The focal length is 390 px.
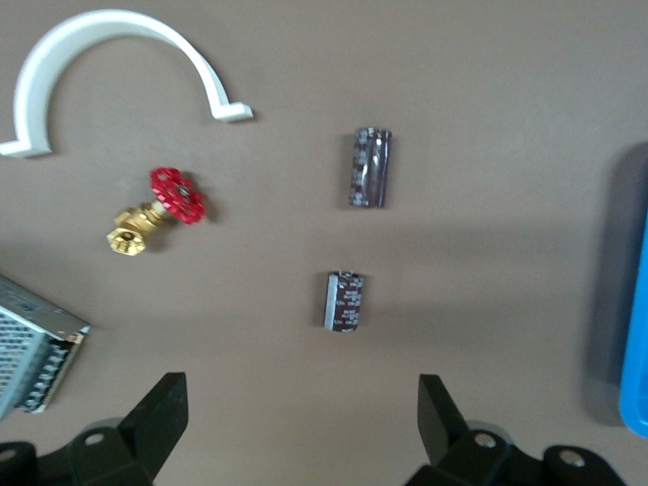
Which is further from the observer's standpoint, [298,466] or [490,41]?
[298,466]

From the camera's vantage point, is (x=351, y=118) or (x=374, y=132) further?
(x=351, y=118)

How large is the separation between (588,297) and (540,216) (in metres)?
0.090

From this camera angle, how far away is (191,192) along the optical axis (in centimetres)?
32.0

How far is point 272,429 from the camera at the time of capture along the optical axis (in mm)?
367

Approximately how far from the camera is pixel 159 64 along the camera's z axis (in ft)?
1.054

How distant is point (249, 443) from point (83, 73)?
35.7 centimetres

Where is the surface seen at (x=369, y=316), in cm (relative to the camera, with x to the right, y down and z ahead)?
(3.8, 6.2, 35.4)

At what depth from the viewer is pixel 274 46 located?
1.053 ft

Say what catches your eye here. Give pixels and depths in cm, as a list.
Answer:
- shorter capacitor (344, 301): 32.2 cm

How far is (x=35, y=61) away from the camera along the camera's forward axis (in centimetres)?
30.0

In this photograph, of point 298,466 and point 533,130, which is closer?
point 533,130

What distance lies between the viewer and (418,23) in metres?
0.321

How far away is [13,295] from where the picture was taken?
0.330 metres

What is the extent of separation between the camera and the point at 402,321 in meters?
0.355

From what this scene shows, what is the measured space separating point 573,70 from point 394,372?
30.4 cm

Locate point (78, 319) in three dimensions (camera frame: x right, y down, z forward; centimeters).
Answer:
(-22.3, 6.5, 34.8)

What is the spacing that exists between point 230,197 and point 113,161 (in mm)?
103
